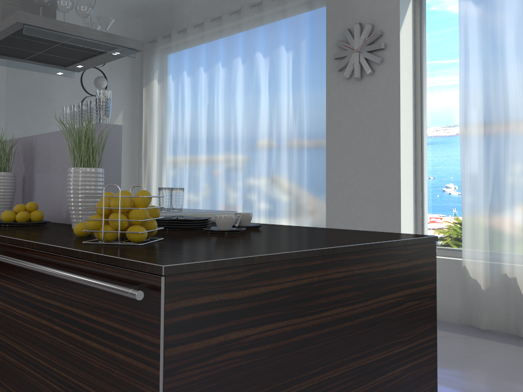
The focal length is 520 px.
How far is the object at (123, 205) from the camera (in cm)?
153.7
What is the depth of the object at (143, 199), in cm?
156.6
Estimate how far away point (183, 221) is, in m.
2.17
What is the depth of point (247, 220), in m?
2.22
